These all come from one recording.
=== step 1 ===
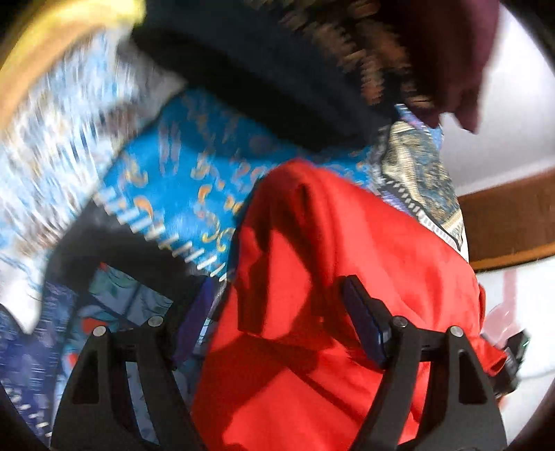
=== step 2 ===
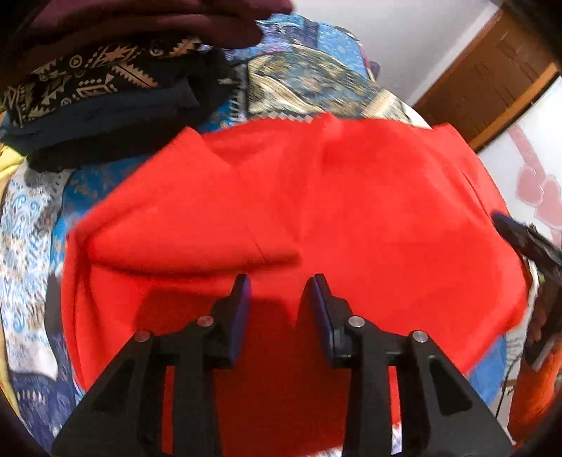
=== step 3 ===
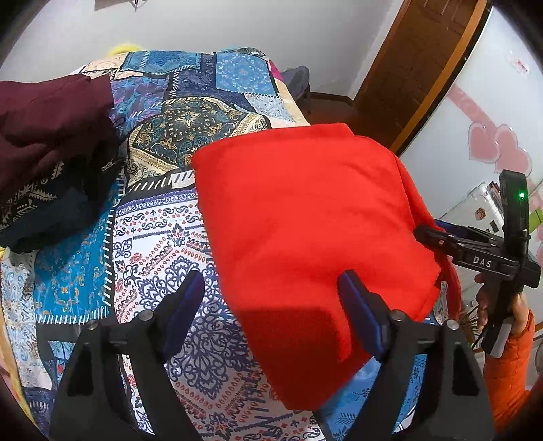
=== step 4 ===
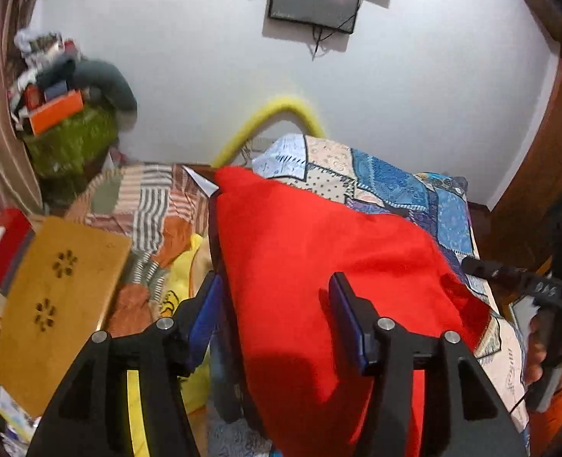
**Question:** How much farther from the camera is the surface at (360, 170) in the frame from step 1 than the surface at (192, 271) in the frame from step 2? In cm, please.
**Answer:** 10.5

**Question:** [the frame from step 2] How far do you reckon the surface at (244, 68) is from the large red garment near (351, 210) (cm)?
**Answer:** 24.3

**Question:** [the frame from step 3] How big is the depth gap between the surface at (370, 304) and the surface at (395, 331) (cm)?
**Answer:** 2.0

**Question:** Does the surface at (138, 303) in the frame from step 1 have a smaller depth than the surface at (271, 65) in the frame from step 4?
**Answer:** Yes.

